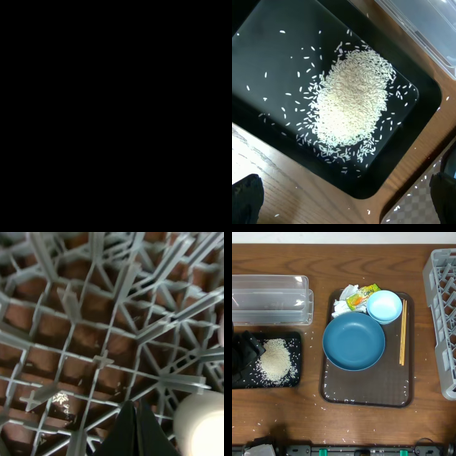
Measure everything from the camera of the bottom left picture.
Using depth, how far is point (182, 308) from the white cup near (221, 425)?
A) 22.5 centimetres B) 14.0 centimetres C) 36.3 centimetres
B) 14.0 centimetres
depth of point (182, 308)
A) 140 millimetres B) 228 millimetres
B) 228 millimetres
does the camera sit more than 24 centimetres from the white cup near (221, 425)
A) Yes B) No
B) No
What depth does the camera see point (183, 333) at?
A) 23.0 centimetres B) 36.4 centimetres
A) 23.0 centimetres
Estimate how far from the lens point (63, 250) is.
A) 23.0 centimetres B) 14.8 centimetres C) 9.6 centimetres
A) 23.0 centimetres
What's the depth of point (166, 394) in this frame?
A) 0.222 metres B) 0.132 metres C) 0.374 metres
A) 0.222 metres
